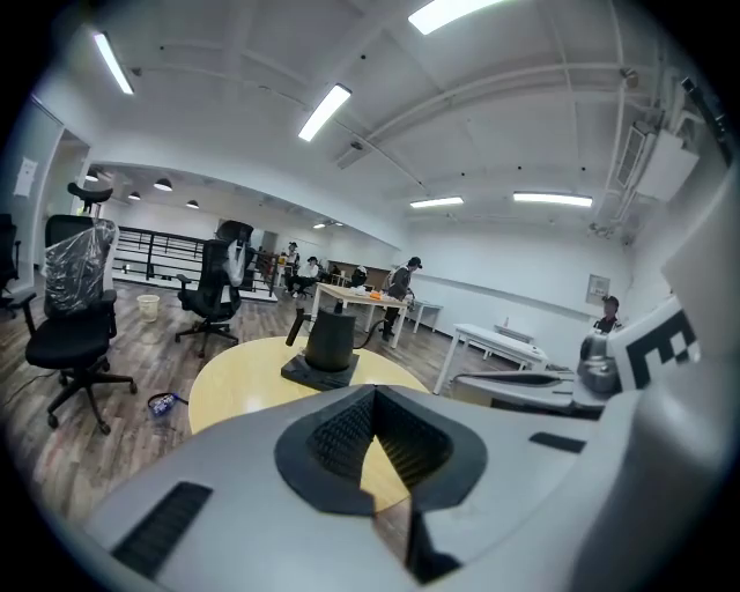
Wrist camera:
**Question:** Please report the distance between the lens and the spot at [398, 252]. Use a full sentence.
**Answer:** In this image, the depth of the spot at [398, 252] is roughly 5.40 m.

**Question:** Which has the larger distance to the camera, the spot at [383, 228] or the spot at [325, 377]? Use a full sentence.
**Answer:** For the spot at [383, 228] versus the spot at [325, 377], the deeper object is the spot at [383, 228].

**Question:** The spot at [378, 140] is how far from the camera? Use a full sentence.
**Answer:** The spot at [378, 140] lies at roughly 2.46 m from the camera.

